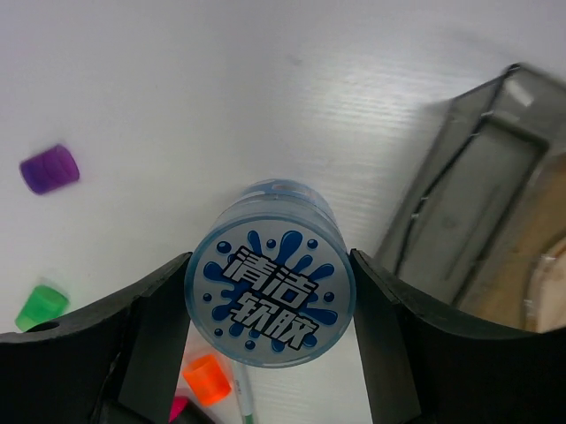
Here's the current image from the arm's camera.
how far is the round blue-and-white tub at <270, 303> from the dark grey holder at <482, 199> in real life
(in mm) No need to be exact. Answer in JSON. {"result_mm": 179}
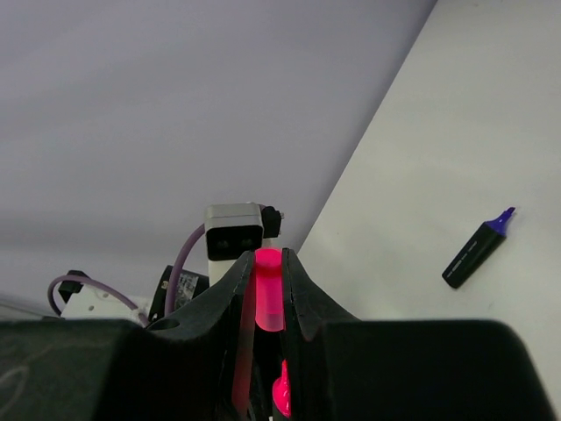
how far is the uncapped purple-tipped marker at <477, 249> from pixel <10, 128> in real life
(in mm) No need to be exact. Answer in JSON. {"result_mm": 715}
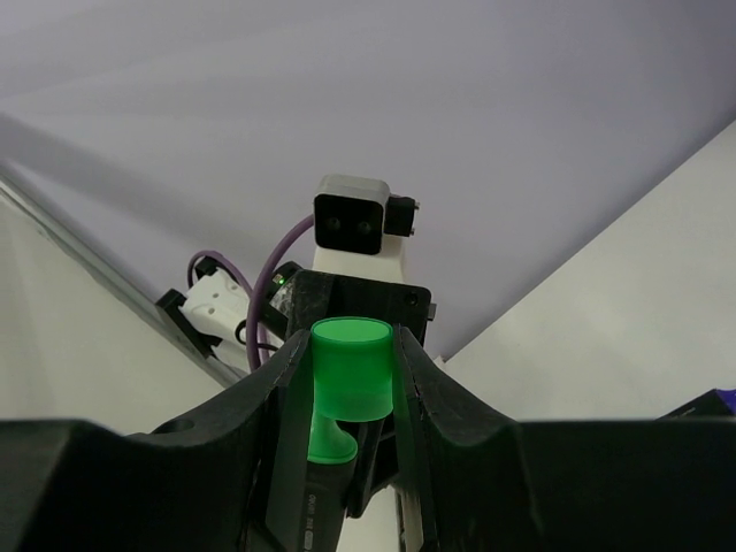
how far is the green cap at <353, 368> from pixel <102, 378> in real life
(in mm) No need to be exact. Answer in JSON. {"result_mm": 897}
